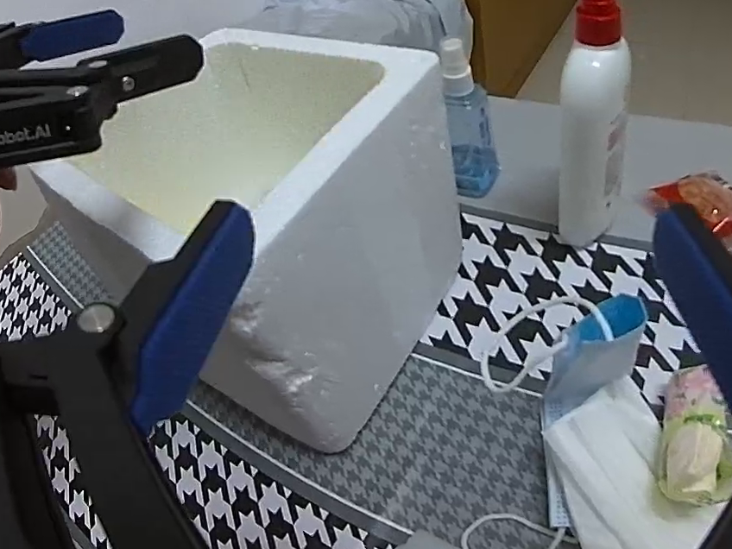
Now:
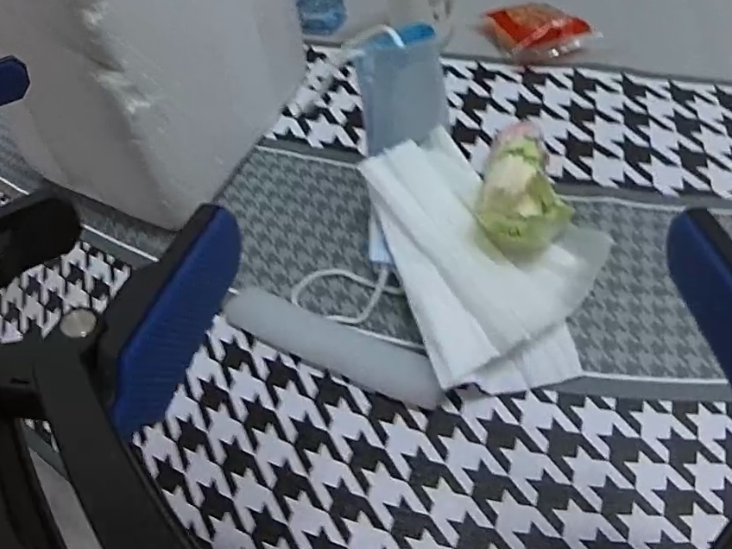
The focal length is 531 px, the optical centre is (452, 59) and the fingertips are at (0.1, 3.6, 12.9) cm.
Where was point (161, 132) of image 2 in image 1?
[323, 394]
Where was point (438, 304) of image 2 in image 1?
out of view
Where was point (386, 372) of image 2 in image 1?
out of view
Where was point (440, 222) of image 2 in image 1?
[623, 491]
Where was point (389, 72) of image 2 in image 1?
[591, 355]
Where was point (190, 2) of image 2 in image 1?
[353, 256]
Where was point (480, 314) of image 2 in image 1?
out of view
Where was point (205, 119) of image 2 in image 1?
[365, 357]
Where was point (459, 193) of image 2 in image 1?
[636, 443]
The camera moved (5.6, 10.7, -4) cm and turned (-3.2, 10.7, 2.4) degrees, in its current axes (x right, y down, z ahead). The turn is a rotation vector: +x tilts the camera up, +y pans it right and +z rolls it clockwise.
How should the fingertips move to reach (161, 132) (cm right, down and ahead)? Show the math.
Match in image 1: (323, 394)
Lens distortion: too large to triangulate
Depth by eye: about 23.5 cm
Right of the camera: about -14.5 cm
Down from the camera: about 3.6 cm
From the fingertips = (right, down, depth) - fingertips = (-14.5, 3.6, 23.5) - (0.1, 3.6, 12.9) = (-14.6, 0.0, 10.6) cm
Between the fingers? no
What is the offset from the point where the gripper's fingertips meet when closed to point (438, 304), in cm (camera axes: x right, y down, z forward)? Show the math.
Match in image 1: out of view, so can't triangulate
Depth by eye: about 19.6 cm
Right of the camera: about -0.6 cm
Down from the camera: about 9.8 cm
From the fingertips = (right, down, depth) - fingertips = (-0.6, 9.8, 19.6) - (0.1, 3.6, 12.9) = (-0.7, 6.2, 6.7) cm
Between the fingers? no
